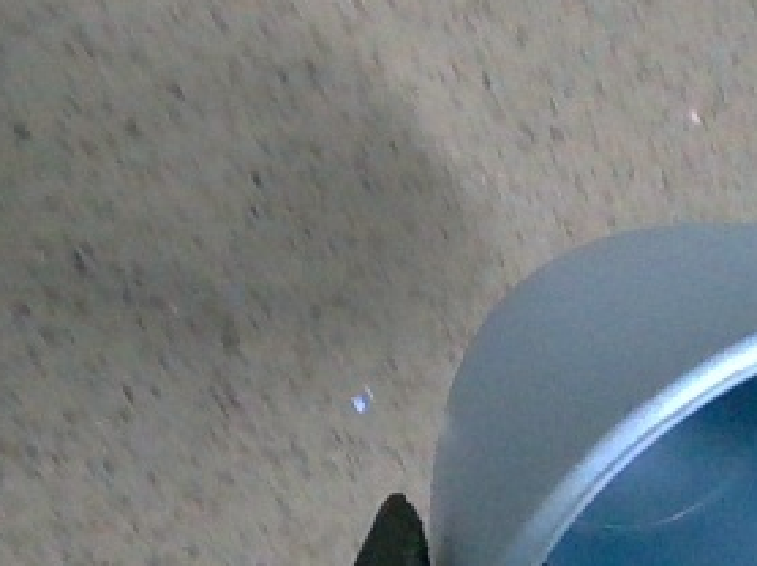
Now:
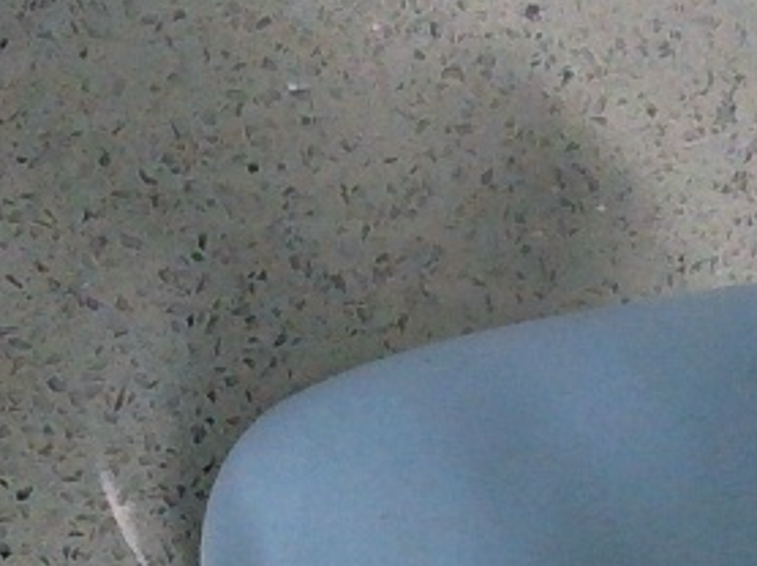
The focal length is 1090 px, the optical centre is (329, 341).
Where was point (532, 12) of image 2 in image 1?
hidden
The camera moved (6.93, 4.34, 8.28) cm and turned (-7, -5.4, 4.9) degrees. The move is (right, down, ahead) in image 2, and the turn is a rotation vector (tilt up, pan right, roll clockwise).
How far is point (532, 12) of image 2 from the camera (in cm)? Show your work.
In image 1: hidden, so can't triangulate
Depth ~ 20.4 cm
